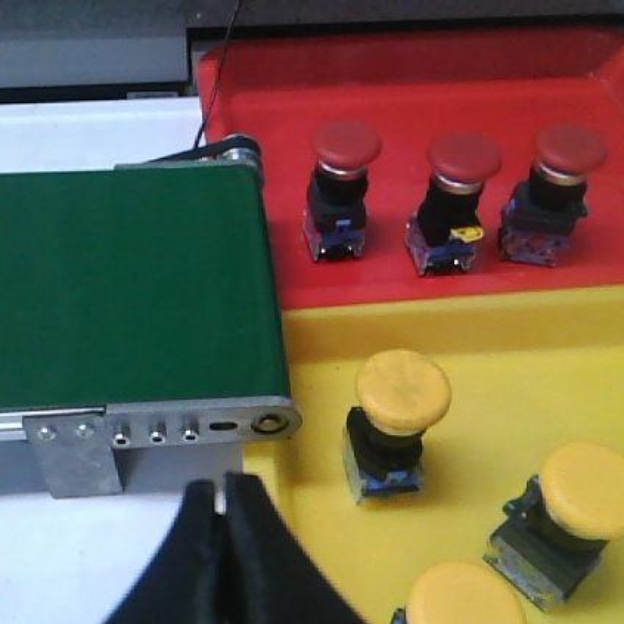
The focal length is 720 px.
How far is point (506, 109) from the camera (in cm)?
53.6
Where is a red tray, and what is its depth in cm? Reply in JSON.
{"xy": [503, 84], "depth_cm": 55.5}
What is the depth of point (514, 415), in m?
0.37
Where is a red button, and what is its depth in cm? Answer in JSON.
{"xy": [348, 146], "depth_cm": 38.8}
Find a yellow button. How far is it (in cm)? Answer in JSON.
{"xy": [463, 611], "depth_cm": 23.6}
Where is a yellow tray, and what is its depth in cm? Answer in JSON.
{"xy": [555, 368], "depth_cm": 39.0}
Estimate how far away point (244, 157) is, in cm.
39.7
